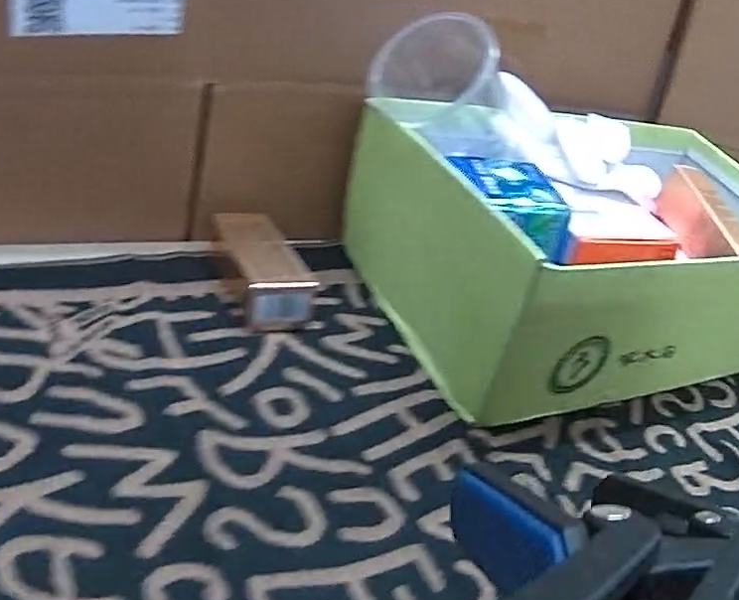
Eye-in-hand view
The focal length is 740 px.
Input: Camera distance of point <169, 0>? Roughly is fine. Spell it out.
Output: thirty-three centimetres
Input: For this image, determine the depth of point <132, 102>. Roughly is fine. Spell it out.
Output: thirty-five centimetres
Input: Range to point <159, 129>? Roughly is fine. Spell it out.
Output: thirty-six centimetres
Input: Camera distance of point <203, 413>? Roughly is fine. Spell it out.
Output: twenty-nine centimetres
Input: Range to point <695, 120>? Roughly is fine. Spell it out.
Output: fifty-four centimetres
